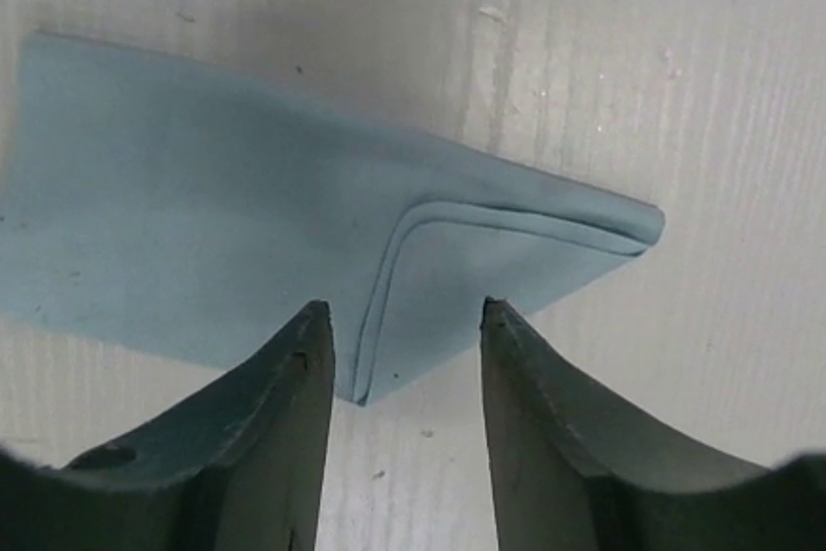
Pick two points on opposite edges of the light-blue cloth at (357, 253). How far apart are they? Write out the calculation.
Physical span ≈ 12.7 cm
Opposite edges: (7, 166), (549, 302)
Span in the image = √((549 - 7)² + (302 - 166)²) = 559 px
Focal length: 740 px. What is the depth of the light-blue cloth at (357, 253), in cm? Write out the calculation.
Distance from the camera = focal length · physical span / span in the image = 740 · 12.7 / 559 = 16.8 cm
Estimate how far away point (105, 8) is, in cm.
15.5
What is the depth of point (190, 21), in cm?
15.8
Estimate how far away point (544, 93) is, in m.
0.164
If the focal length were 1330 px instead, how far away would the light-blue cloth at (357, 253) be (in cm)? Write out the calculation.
Distance from the camera = focal length · physical span / span in the image = 1330 · 12.7 / 559 = 30.2 cm
